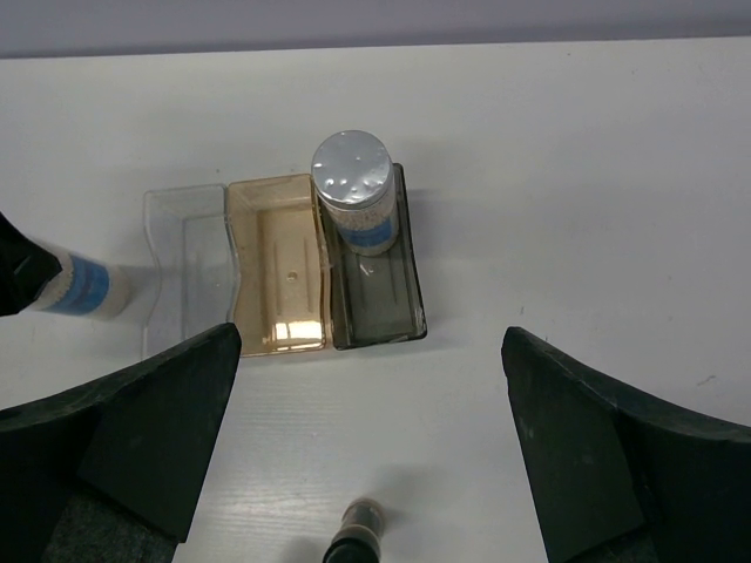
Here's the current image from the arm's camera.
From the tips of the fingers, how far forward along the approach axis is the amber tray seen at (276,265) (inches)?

9.0 in

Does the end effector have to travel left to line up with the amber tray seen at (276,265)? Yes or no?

Yes

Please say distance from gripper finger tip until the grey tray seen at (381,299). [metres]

0.308 m

